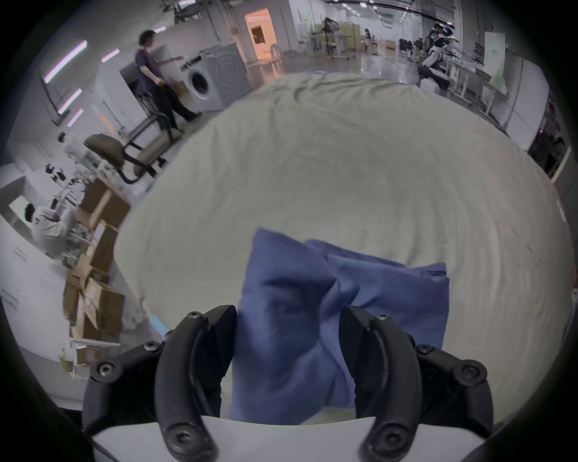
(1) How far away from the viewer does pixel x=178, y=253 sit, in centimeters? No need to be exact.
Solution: 31 cm.
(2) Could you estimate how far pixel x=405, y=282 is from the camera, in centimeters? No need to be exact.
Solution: 16 cm.
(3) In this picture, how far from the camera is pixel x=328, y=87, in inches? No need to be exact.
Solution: 22 in.
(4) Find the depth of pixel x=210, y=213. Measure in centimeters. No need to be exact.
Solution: 33 cm.
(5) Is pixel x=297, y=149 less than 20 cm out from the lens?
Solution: No.
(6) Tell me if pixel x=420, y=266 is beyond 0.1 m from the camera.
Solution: Yes.
